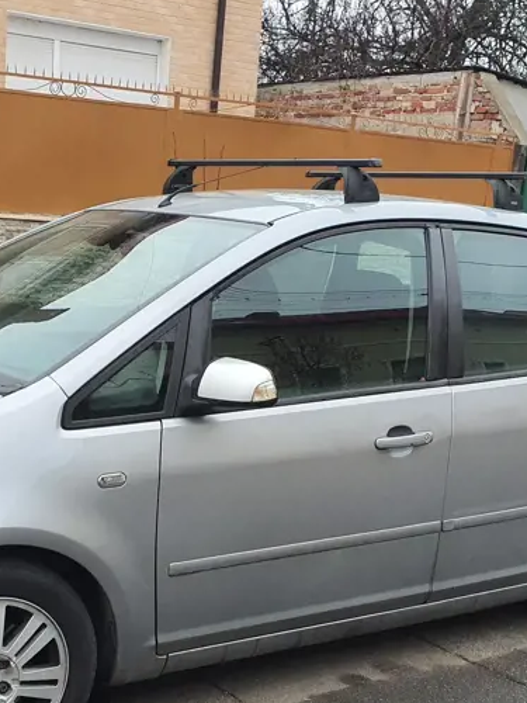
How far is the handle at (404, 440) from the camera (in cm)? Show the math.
Opposite edges: (374, 444), (433, 438)
Real size ≈ 18.1 cm
Size in pixels = √((433 − 374)² + (444 − 438)²) = 59 px
Focal length ≈ 1060 px
Distance from the camera = focal length × real size ÷ size in pixels = 1060 × 18.1 ÷ 59 = 325.2 cm
